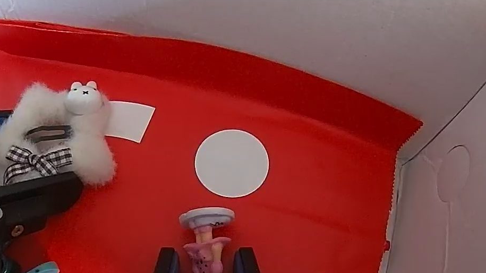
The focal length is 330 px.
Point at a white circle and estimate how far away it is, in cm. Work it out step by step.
Location: (231, 161)
Endpoints: (195, 166), (268, 160)
Size in pixels = √((268 - 195)² + (166 - 160)²) = 73 px
Physical size ≈ 3.2 cm
Distance from the camera = focal length · physical size / size in pixels = 330 · 3.2 / 73 = 14.5 cm
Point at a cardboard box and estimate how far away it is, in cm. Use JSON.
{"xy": [364, 24], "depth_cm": 9.7}
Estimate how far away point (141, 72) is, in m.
0.157
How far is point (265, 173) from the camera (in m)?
0.140
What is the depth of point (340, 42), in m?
0.108
